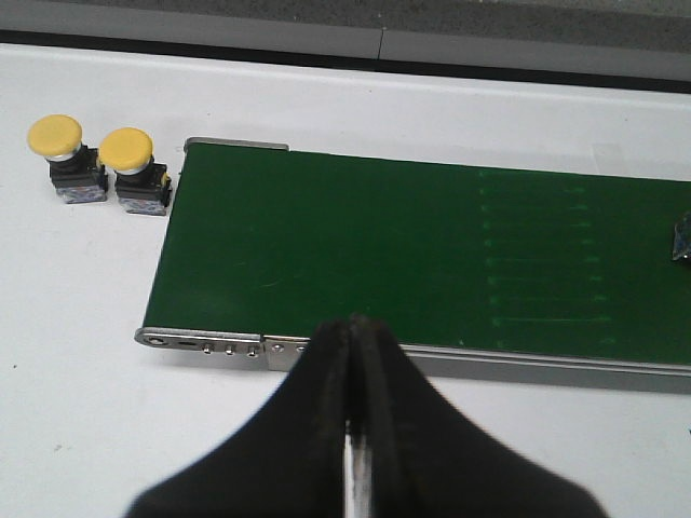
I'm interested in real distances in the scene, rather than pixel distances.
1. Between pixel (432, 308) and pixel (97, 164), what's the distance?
The distance is about 29.1 cm.
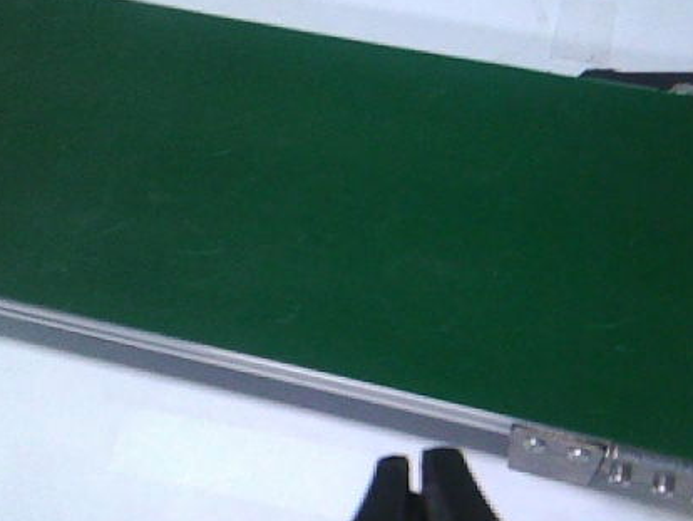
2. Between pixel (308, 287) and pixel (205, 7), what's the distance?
The distance is about 22.7 cm.
